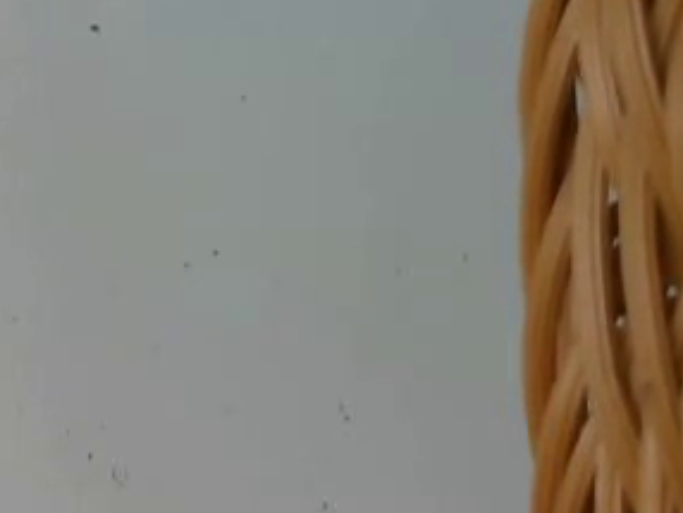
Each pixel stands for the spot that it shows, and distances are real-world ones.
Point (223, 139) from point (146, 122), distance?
0.015 m.
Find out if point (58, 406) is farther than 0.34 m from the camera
Nope.
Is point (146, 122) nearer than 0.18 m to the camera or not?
Nope.
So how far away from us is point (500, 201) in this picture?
0.290 m.
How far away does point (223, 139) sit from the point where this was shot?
0.267 m.
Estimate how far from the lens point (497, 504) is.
0.283 m.
